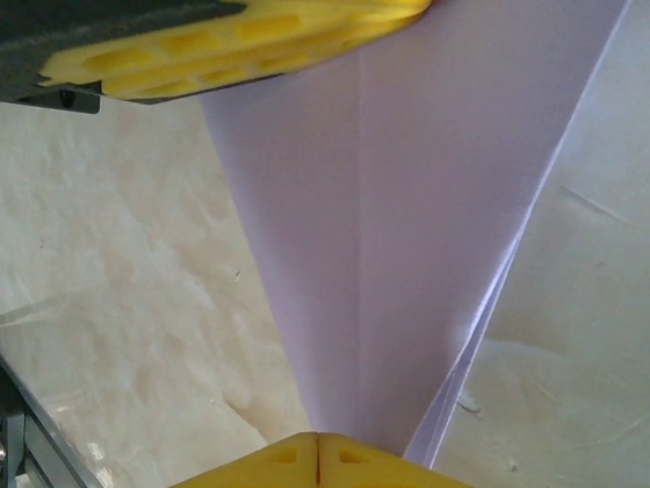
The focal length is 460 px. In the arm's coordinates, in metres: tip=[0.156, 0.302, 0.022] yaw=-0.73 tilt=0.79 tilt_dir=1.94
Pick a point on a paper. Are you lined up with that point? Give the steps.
Paper: at (384, 167)
Going straight down, the gripper lands at: (360, 433)
Gap right in the image ~ 0.006 m
Gap up in the image ~ 0.059 m
Image right, in the arm's axes = (cos(yaw), sin(yaw)) = (cos(-0.73), sin(-0.73)) = (0.745, -0.667)
Image up, in the arm's axes = (-sin(yaw), cos(yaw)) = (0.667, 0.745)
Move = gap right * image right + gap up * image up = 0.006 * (0.745, -0.667) + 0.059 * (0.667, 0.745) = (0.044, 0.040) m
Target = tip + move = (0.156, 0.302) + (0.044, 0.040) = (0.200, 0.342) m
Length of the move = sqrt(0.044**2 + 0.040**2) = 0.059 m
Lined up (within 0.02 m)? 0.059 >= 0.02, so no
